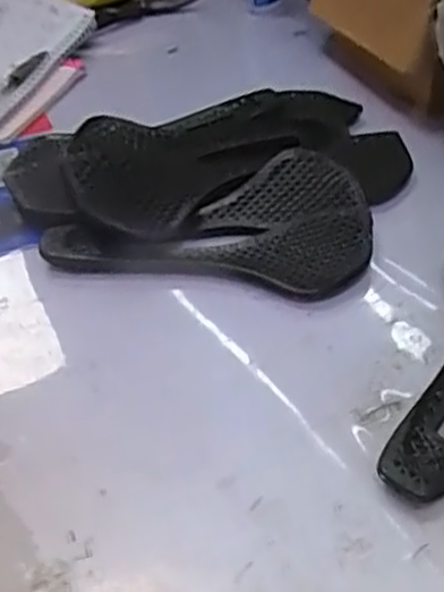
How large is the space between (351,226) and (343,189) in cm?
3.8

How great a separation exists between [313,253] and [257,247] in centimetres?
3.9

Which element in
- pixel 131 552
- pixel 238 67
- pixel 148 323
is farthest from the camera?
pixel 238 67

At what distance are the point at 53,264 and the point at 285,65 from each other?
0.397m

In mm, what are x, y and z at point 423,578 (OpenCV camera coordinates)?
(94, 131, 328)

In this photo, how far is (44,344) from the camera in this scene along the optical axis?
49.0 cm

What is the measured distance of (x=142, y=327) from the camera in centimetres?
49.2

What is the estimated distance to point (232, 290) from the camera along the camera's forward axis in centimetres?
50.7

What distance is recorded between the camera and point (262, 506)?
1.224 ft

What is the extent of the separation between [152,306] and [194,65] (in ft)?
1.253

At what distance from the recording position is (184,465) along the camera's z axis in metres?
0.395

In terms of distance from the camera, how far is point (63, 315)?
0.515m

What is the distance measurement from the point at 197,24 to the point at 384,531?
2.139 feet

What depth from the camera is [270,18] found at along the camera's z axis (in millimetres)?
825

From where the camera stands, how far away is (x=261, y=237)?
0.529 metres

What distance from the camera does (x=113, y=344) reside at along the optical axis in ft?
1.584

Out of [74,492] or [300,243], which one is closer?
[74,492]

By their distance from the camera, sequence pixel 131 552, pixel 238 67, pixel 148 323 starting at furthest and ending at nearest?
pixel 238 67, pixel 148 323, pixel 131 552

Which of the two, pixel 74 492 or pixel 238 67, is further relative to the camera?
pixel 238 67

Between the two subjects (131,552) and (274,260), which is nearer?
(131,552)

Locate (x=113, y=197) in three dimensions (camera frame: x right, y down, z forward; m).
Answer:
(-0.074, -0.065, 0.545)

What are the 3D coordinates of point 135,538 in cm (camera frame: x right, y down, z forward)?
(-4.4, 12.1, 36.5)

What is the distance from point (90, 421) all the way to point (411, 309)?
212 mm
